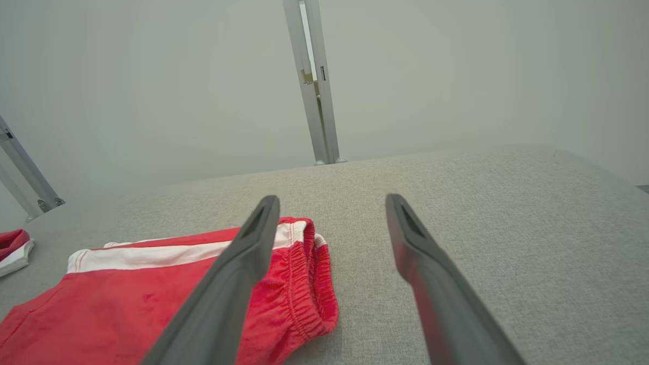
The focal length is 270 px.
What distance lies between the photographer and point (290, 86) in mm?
706

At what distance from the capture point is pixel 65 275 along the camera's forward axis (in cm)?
30.5

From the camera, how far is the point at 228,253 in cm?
7.8

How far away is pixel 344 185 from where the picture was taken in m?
0.413

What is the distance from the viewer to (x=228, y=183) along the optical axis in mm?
488

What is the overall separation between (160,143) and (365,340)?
0.840 m

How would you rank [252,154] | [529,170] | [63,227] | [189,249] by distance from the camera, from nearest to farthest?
[189,249], [529,170], [63,227], [252,154]

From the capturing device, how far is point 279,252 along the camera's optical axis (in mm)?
242

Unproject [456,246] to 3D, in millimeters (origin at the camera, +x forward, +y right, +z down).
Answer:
(274, 135, 65)

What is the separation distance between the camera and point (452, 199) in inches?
13.40

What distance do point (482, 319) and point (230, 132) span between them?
0.803 meters

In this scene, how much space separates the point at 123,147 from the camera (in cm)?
82.0

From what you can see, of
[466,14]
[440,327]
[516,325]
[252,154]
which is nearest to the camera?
[440,327]

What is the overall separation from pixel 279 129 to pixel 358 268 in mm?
577

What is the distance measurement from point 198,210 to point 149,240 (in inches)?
3.52

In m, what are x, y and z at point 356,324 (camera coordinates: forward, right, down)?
(0.222, 0.027, 0.118)

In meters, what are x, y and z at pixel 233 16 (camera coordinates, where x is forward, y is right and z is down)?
(0.629, -0.218, -0.400)

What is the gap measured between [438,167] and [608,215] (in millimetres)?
200

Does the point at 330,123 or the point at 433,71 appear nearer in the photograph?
the point at 433,71

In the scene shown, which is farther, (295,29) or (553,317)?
(295,29)

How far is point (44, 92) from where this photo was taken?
0.741 m

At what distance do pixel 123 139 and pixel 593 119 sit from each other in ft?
4.398

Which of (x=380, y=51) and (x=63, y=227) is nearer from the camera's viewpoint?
(x=63, y=227)
